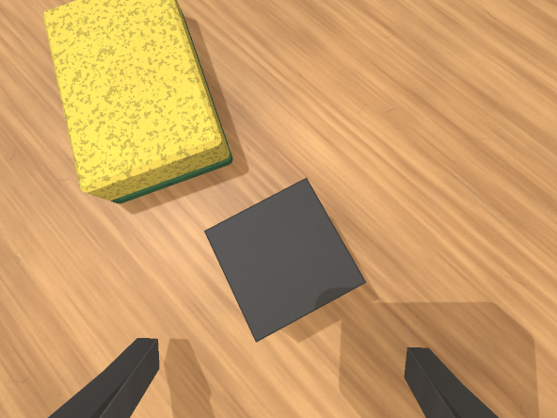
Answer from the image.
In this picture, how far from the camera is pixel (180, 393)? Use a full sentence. The range from the camera to pixel (180, 393) is 11.5 centimeters.
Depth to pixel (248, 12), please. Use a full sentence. From where the picture was taken, pixel (248, 12) is about 14.8 centimeters away.
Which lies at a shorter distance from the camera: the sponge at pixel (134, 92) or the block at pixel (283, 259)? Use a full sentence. Comparing the sponge at pixel (134, 92) with the block at pixel (283, 259), the nearer to the camera is the block.
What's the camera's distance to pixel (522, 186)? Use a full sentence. From where the picture was taken, pixel (522, 186) is about 12.3 centimeters away.
